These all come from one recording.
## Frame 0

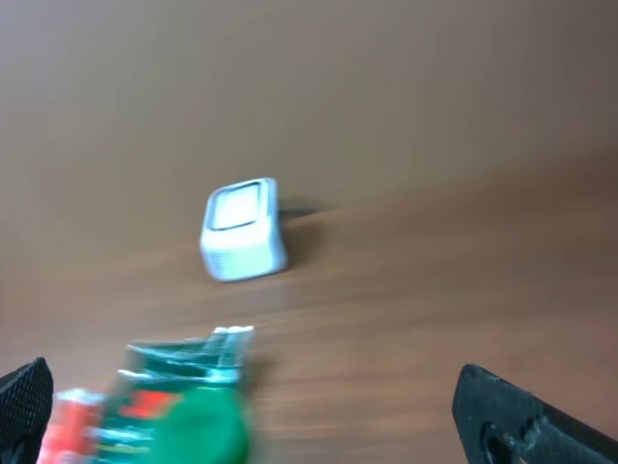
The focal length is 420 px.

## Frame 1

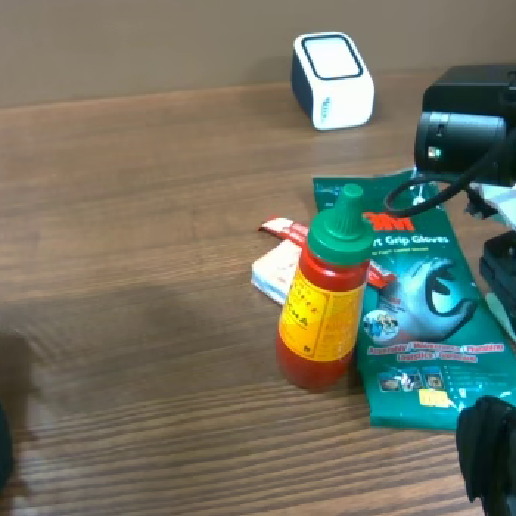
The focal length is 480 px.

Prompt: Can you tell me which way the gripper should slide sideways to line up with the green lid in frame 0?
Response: left

